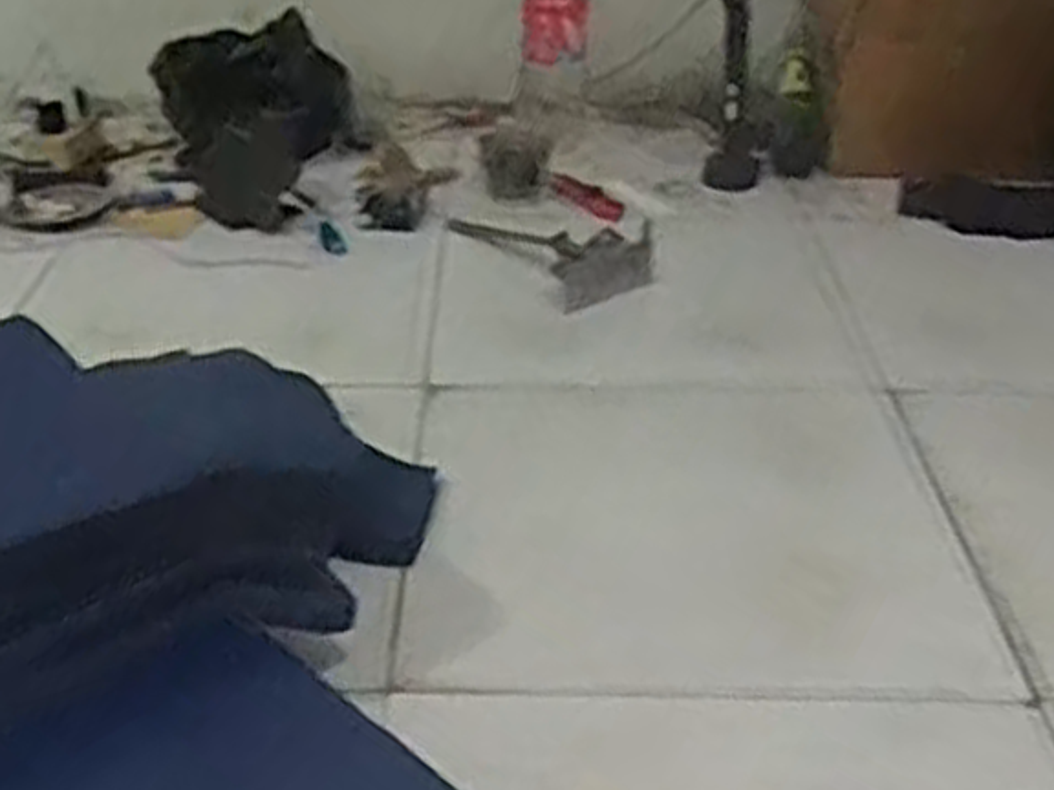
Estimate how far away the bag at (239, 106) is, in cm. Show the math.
Edge pixels: (212, 31), (276, 230)
Physical size ≈ 24.0 cm
Apparent size = √((276 - 212)² + (230 - 31)²) = 209 px
Focal length ≈ 1370 px
Depth = focal length × physical size / apparent size = 1370 × 24.0 / 209 = 157.3 cm
